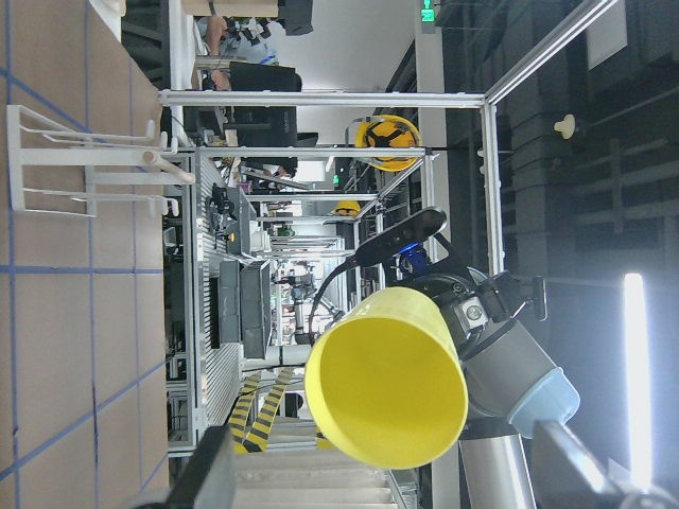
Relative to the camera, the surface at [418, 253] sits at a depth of 456 millimetres.
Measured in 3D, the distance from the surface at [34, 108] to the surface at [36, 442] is 447 millimetres.
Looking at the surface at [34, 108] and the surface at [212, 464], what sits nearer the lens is the surface at [212, 464].
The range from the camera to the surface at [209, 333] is 2032 millimetres.
